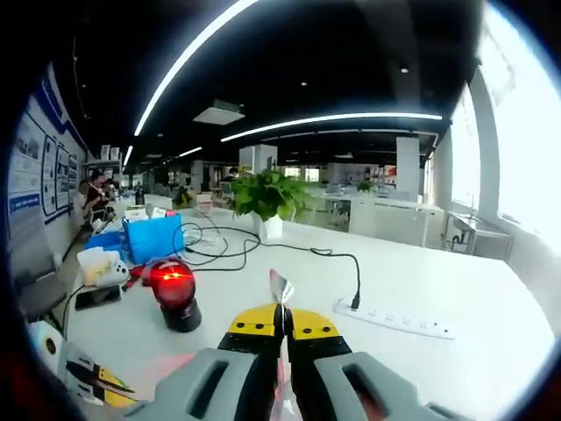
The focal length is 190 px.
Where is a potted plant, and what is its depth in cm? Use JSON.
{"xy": [267, 195], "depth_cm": 74.2}
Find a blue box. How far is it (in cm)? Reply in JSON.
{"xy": [149, 237], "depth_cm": 48.5}
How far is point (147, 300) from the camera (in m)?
0.311
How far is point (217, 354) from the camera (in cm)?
5.0
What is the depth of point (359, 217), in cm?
99.2
